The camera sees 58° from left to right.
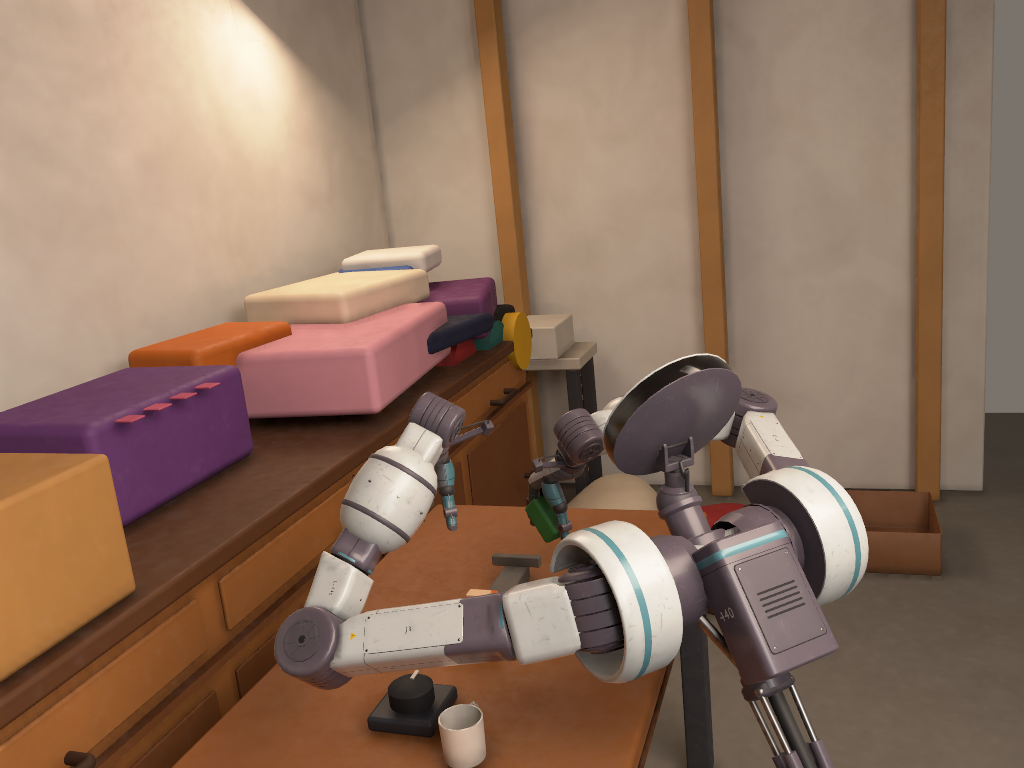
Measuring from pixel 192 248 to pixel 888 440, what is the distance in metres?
3.26

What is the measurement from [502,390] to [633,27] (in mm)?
1838

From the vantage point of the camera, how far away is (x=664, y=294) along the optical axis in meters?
4.62

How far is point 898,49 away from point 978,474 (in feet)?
6.51

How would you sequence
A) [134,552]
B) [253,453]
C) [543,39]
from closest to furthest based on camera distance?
[134,552]
[253,453]
[543,39]

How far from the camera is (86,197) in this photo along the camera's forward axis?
2971 millimetres

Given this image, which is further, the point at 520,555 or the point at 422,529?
the point at 422,529

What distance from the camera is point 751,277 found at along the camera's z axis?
4.47 m

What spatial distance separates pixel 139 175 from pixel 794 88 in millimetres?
2817

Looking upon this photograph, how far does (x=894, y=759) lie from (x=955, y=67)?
2.89m

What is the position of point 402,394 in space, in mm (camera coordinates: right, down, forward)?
(-389, 37, 3298)

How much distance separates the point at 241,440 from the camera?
2682 millimetres

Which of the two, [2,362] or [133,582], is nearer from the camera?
[133,582]

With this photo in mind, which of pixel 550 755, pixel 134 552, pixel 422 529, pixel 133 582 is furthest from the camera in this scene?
pixel 422 529

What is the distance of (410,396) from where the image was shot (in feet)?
10.69

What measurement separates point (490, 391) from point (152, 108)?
1.65 m

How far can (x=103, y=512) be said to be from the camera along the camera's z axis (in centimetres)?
180.5

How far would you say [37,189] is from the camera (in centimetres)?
278.7

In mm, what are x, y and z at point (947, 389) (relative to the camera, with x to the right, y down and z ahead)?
(2030, 26, 4330)

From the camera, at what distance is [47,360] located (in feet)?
9.22

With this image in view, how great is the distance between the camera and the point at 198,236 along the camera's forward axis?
3497 millimetres

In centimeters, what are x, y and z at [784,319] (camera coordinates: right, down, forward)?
(131.3, -31.1, 447.6)

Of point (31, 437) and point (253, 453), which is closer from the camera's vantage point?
point (31, 437)
